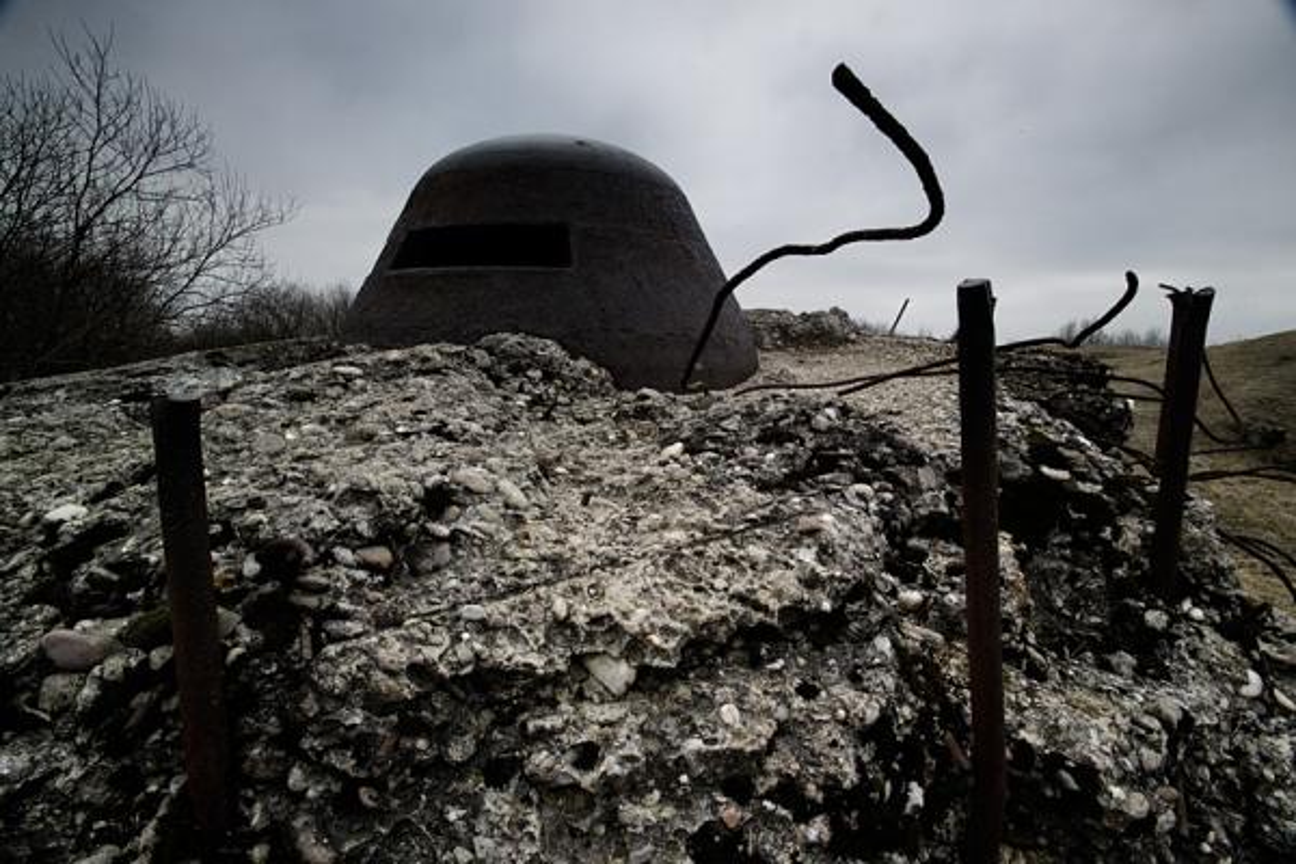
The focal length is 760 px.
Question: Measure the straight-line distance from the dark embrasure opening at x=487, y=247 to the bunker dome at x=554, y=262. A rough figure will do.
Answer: Somewhere around 0.4 metres.

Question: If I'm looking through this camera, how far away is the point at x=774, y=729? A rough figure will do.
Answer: It's 1.4 metres away.

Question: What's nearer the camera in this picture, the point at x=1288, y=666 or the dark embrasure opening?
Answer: The point at x=1288, y=666 is nearer the lens.

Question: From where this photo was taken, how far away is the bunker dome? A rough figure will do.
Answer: Its depth is about 3.1 metres.

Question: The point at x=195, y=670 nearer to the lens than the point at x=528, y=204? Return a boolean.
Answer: True

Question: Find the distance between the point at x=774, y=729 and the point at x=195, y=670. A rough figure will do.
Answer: About 1.0 metres apart.

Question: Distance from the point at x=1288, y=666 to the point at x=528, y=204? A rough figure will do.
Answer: Straight line: 2.8 metres.

